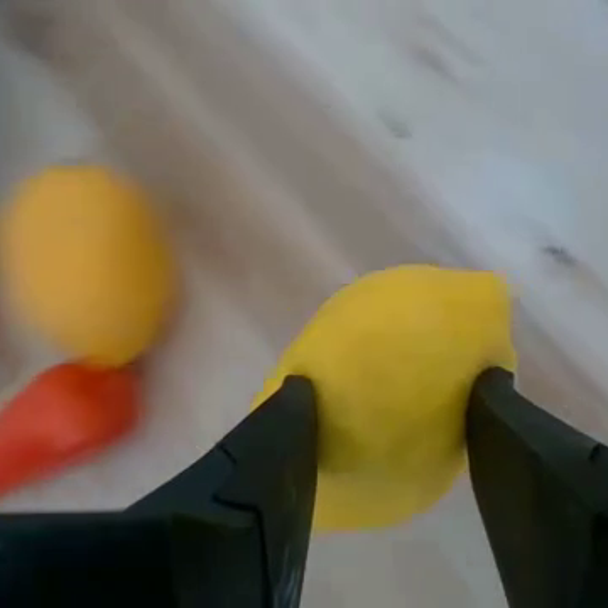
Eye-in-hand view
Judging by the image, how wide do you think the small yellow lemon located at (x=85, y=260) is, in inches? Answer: Best guess: 2.7 inches.
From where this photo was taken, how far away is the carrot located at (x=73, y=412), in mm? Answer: It's roughly 195 millimeters from the lens.
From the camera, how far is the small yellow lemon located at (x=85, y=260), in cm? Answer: 18.6 centimeters.
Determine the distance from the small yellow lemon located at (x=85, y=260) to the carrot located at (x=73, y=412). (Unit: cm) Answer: The distance is about 5.5 centimeters.
